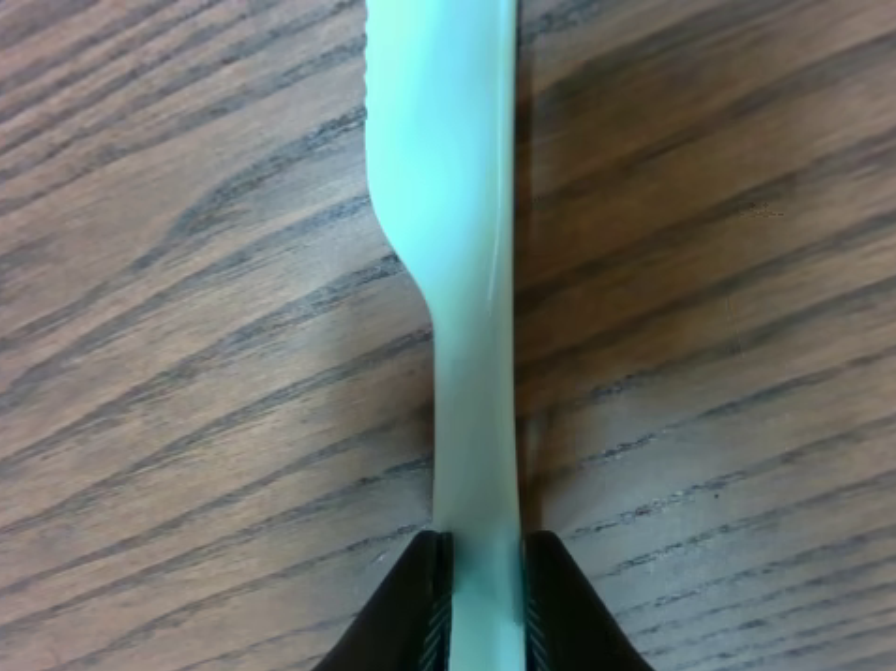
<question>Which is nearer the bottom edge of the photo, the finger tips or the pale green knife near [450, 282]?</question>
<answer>the finger tips</answer>
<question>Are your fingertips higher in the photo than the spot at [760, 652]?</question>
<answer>yes</answer>
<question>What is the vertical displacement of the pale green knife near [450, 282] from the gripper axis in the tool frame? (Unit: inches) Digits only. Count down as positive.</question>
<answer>-1.7</answer>
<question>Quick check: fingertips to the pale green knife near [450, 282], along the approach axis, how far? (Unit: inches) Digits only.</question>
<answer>0.4</answer>
